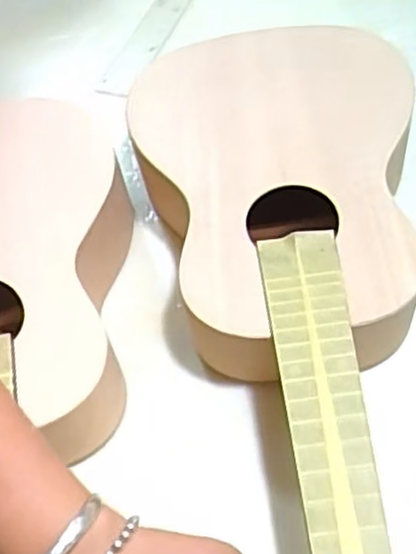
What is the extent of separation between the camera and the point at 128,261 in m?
0.519

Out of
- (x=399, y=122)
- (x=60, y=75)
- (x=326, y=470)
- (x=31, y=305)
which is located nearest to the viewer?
(x=326, y=470)

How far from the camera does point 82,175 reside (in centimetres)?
46.1

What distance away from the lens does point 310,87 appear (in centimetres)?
49.4

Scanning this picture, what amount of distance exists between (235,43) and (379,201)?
179mm

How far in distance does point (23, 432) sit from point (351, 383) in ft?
0.557

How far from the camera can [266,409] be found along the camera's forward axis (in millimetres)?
437

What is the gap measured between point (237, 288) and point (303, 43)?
8.46 inches

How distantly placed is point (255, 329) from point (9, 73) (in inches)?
15.29

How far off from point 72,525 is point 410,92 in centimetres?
35.3

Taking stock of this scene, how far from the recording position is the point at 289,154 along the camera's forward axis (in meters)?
0.465

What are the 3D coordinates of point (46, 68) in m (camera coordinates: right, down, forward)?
(-0.144, -0.186, 0.642)

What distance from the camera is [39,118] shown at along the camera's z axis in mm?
503

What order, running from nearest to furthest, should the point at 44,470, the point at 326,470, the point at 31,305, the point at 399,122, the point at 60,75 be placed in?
the point at 44,470
the point at 326,470
the point at 31,305
the point at 399,122
the point at 60,75

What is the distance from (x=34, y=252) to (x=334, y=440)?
21.7 cm

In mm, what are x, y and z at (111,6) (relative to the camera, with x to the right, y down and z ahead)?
(-93, -263, 701)

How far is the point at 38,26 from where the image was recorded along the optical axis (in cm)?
69.9

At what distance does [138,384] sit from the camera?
1.589 feet

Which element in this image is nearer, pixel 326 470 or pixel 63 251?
pixel 326 470

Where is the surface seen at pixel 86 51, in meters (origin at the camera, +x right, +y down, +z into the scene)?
(-0.110, -0.206, 0.654)

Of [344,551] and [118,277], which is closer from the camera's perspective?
[344,551]

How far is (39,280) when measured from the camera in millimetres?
429

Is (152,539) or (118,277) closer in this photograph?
(152,539)
